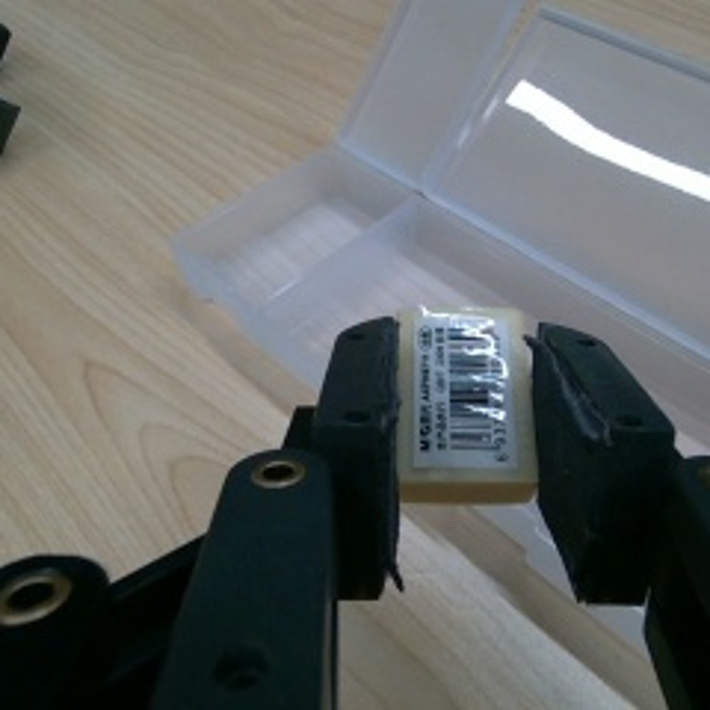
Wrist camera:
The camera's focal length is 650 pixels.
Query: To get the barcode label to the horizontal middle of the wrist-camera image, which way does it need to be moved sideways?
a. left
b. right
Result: a. left
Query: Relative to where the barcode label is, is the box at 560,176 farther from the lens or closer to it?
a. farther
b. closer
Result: a. farther
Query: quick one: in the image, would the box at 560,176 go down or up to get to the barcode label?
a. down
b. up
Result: a. down
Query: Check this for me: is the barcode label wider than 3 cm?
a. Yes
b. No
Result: b. No
